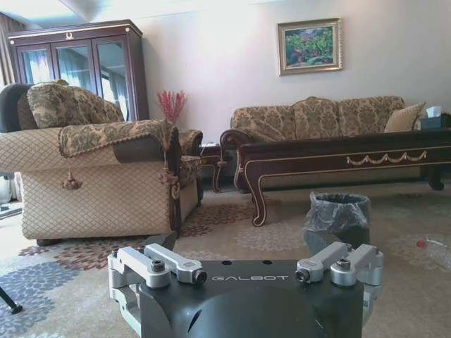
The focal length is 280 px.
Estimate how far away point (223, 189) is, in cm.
317.2
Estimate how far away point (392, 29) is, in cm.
340.3
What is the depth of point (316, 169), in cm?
159.9
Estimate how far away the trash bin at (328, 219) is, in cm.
101.5
